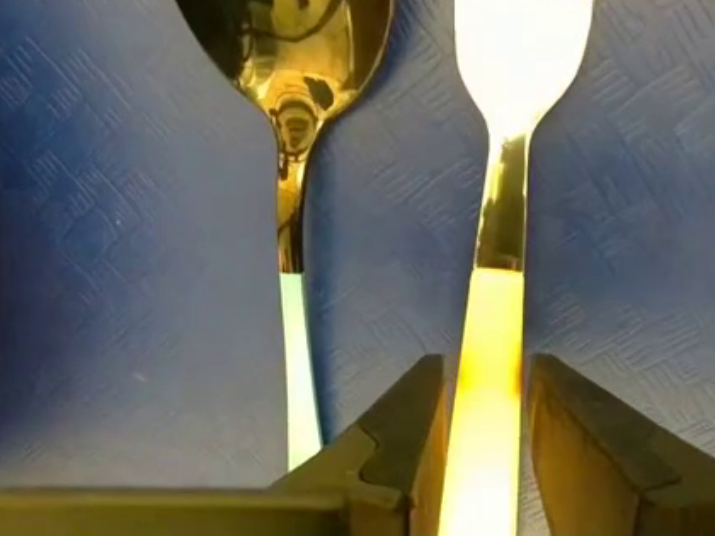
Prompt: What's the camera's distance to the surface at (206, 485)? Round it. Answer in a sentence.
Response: Relative to the camera, the surface at (206, 485) sits at a depth of 16 centimeters.

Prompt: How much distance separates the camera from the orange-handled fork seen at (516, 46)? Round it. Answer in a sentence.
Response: In this image, the depth of the orange-handled fork seen at (516, 46) is roughly 10 centimeters.

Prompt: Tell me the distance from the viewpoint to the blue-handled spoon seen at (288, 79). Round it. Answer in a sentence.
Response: Looking through the camera, the blue-handled spoon seen at (288, 79) is about 11 centimeters away.

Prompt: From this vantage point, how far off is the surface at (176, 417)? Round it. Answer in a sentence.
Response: The range from the camera to the surface at (176, 417) is 15 centimeters.

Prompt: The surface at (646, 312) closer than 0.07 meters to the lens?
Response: nope

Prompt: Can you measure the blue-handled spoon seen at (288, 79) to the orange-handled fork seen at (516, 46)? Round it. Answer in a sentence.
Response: The direct distance between the blue-handled spoon seen at (288, 79) and the orange-handled fork seen at (516, 46) works out to 4 centimeters.

